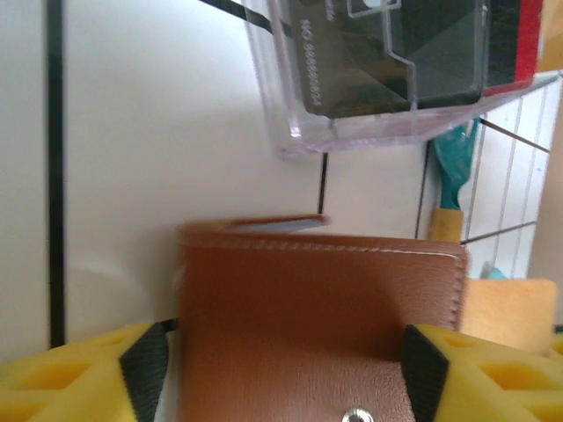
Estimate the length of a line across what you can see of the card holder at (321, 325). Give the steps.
Actual span ~ 7.6 cm
Opposite edges: (179, 321), (460, 323)
Span in pixels = sqrt((460 - 179)**2 + (323 - 321)**2) = 281 px
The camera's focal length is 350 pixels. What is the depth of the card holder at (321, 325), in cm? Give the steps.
Depth = focal length * actual span / span in pixels = 350 * 7.6 / 281 = 9.5 cm
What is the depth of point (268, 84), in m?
0.122
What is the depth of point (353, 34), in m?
0.108
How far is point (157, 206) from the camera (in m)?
0.101
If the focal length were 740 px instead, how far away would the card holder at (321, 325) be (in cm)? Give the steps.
Depth = focal length * actual span / span in pixels = 740 * 7.6 / 281 = 20.0 cm
